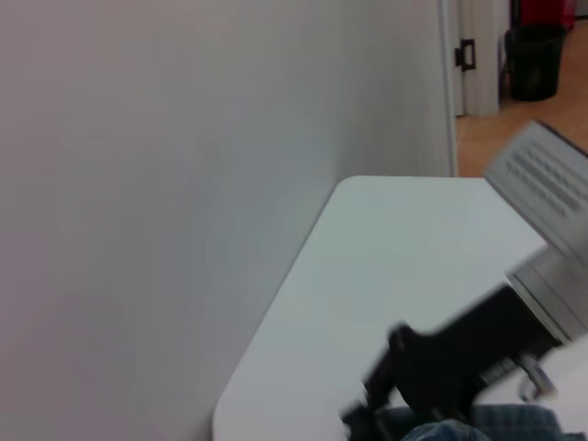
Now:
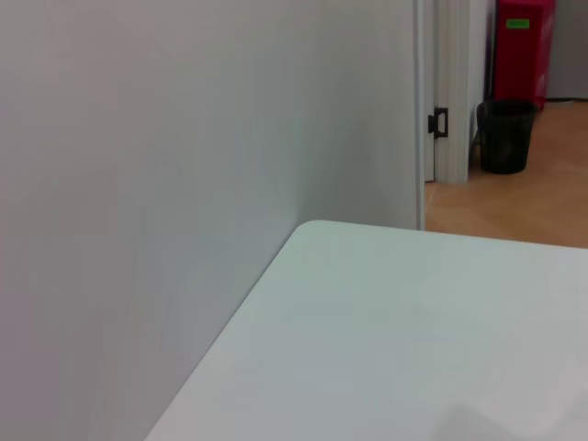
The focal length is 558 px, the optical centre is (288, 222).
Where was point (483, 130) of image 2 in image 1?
[512, 58]
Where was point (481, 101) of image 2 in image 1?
[508, 28]
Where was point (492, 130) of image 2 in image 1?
[521, 56]
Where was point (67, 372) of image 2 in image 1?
[162, 335]
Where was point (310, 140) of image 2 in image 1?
[342, 101]
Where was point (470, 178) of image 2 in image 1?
[502, 108]
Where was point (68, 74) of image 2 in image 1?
[136, 84]
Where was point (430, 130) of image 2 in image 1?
[457, 64]
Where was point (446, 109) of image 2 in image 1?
[472, 41]
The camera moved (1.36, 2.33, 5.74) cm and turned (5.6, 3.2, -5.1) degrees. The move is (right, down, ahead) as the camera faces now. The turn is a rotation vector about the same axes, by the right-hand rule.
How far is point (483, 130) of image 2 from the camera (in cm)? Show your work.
Match in image 1: (512, 58)
Lens distortion: small
With the camera's turn undone = (512, 58) rotated by (-5.6, -3.2, 5.1) degrees = (483, 137)
Parallax in y = 137 − 130 = 7 px, too small to triangulate
Depth ≈ 264.1 cm
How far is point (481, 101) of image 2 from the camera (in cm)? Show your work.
Match in image 1: (508, 28)
Lens distortion: small
With the camera's turn undone = (508, 28) rotated by (-5.6, -3.2, 5.1) degrees = (481, 108)
Parallax in y = 108 − 101 = 7 px, too small to triangulate
Depth ≈ 278.8 cm
